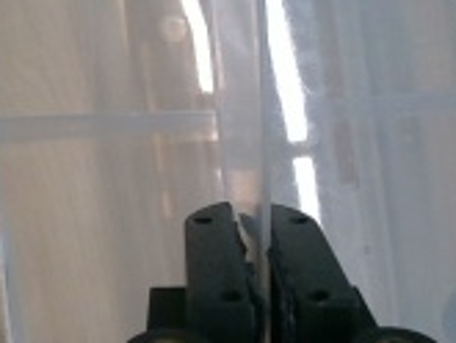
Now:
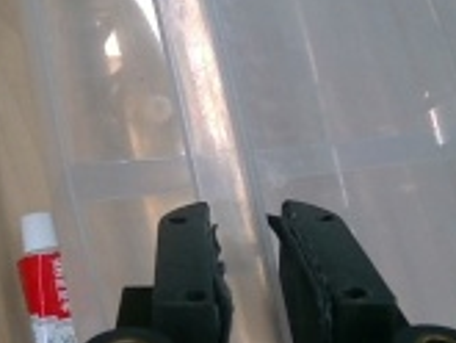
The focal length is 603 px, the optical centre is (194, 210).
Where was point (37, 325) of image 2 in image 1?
out of view
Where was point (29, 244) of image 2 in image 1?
out of view
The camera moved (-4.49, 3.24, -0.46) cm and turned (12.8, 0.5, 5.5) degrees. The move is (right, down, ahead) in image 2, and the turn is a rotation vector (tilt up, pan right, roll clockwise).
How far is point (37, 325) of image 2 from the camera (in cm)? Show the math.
Match in image 1: out of view, so can't triangulate
Estimated depth ≈ 23.6 cm
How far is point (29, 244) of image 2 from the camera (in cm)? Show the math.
Match in image 1: out of view, so can't triangulate
Estimated depth ≈ 24.6 cm
